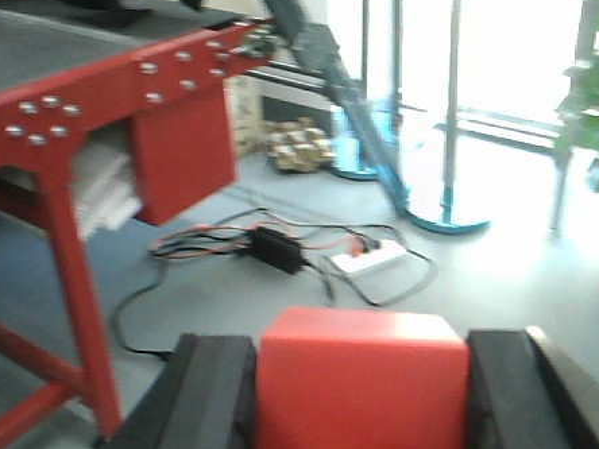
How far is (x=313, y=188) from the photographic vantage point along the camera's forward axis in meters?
2.410

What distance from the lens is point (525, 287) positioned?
1.841 m

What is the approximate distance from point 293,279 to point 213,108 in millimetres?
765

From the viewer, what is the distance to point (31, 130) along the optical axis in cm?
97.9

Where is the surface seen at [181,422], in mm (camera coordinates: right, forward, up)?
(-15, 90, -26)

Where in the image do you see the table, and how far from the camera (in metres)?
[57,116], 1.002 metres

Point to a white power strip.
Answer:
[368, 259]

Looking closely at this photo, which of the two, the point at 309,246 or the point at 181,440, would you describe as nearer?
the point at 181,440

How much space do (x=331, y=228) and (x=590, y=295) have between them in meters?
0.796

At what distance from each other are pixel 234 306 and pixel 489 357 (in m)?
1.714

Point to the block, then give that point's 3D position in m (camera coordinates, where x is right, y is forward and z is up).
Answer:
(359, 434), at (0.009, 0.100, -0.031)

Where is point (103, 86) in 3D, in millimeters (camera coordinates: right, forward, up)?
(-300, 1046, 213)

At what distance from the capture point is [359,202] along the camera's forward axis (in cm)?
232.1

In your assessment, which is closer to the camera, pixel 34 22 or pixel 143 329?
pixel 34 22

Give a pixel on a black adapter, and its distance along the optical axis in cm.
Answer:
(274, 250), 199.2 cm

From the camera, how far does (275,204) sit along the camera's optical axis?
7.642ft

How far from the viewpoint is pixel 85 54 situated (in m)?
1.098

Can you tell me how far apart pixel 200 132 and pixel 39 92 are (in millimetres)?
370

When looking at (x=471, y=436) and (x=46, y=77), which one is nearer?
(x=471, y=436)

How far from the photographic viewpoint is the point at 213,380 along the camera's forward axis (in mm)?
97

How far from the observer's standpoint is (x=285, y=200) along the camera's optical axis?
7.635 feet
